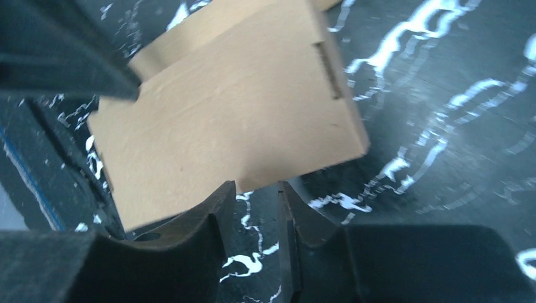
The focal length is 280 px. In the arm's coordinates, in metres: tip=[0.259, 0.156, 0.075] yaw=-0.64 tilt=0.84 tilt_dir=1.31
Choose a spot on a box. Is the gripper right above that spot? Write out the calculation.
Box: pixel (243, 116)
Spot straight below the gripper: (259, 183)
Error right in the picture ≈ -0.009 m
Error up in the picture ≈ 0.038 m
Picture right, in the arm's axes = (cos(yaw), sin(yaw)) = (cos(-0.64), sin(-0.64)) = (0.802, -0.597)
Picture up, in the arm's axes = (-sin(yaw), cos(yaw)) = (0.597, 0.802)
Move = error right × picture right + error up × picture up = -0.009 × (0.802, -0.597) + 0.038 × (0.597, 0.802) = (0.015, 0.036) m
Target = tip + move = (0.259, 0.156) + (0.015, 0.036) = (0.274, 0.192) m
Length of the move = √(0.015² + 0.036²) = 0.039 m
Lined up (within 0.02 m)? 0.039 ≥ 0.02, so no
